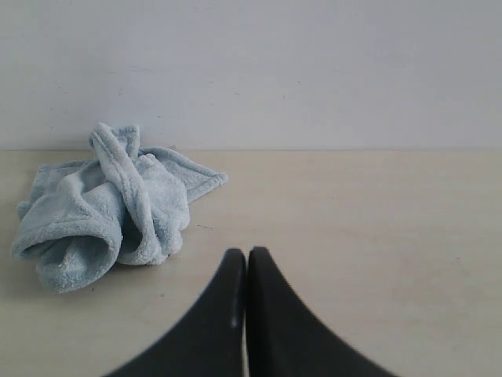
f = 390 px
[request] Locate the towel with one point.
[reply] column 103, row 207
